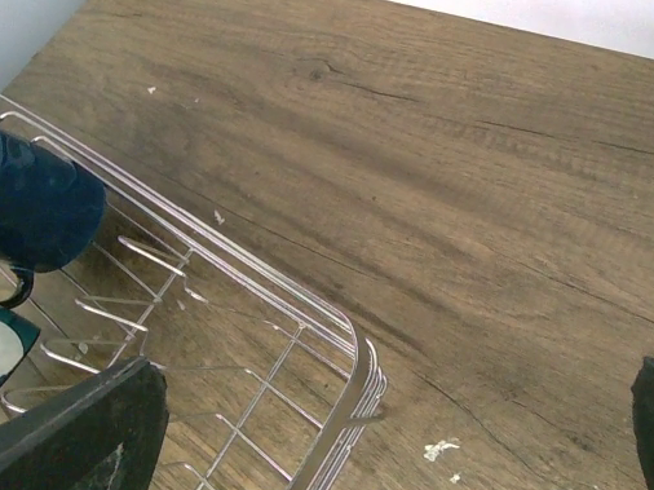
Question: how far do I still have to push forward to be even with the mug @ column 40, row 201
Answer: ~24.7 cm

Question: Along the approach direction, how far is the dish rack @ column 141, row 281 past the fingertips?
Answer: ~25.2 cm

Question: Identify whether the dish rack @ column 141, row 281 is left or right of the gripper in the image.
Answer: left

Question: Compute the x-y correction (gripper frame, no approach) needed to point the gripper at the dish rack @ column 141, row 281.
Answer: 19.7 cm to the left and 14.5 cm down

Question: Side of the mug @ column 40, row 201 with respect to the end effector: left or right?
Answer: left

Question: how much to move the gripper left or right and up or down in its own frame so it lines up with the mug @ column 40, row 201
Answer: 25.3 cm to the left and 7.5 cm down

